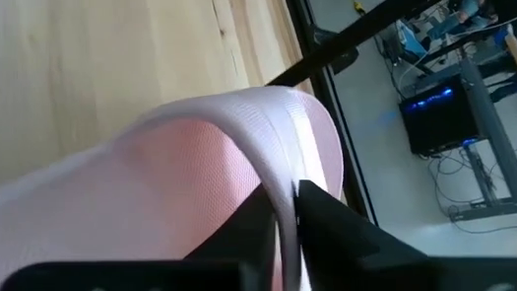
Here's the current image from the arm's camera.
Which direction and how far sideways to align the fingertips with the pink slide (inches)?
left 3.0 inches
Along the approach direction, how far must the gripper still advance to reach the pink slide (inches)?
1.9 inches
